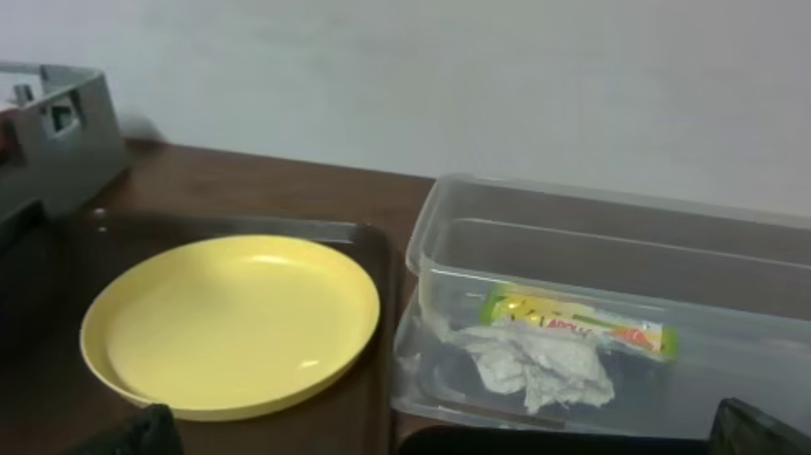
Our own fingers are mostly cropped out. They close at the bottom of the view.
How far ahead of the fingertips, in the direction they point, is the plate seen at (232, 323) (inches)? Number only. 9.6
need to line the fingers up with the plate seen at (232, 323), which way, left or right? left
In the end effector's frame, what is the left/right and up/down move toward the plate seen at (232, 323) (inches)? left by 5.5 and down by 4.9
